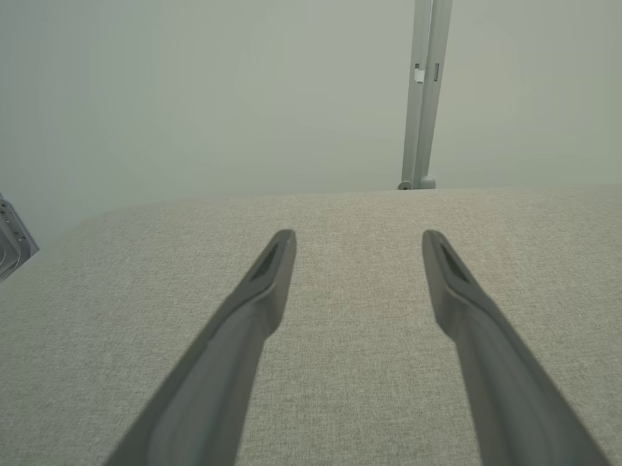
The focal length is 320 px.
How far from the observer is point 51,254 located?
40.4cm

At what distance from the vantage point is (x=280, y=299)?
8.6cm

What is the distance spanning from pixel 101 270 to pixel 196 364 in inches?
13.79

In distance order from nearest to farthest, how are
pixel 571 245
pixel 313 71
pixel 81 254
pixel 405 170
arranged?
pixel 571 245
pixel 81 254
pixel 313 71
pixel 405 170

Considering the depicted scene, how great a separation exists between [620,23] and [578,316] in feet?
2.338

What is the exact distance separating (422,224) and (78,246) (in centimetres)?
41.5

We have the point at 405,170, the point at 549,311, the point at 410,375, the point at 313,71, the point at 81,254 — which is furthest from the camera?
the point at 405,170

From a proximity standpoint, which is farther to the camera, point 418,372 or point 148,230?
point 148,230

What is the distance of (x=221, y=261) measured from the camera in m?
0.339

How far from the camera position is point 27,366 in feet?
0.866

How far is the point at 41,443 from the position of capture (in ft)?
0.699

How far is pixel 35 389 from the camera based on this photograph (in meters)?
0.246

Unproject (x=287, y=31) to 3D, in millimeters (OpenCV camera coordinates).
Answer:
(-44, -382, 585)

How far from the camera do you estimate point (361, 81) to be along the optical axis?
0.627 meters

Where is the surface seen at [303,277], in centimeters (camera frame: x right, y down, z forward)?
(-0.6, 4.2, 30.5)

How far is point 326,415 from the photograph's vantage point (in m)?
0.205

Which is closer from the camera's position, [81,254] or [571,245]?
[571,245]

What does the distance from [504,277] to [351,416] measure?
0.621 feet

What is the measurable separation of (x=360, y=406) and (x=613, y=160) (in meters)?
0.936

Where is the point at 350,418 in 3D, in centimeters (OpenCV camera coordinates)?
(2.6, 11.9, 20.2)

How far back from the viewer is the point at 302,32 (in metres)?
0.584

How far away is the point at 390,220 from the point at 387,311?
0.144m
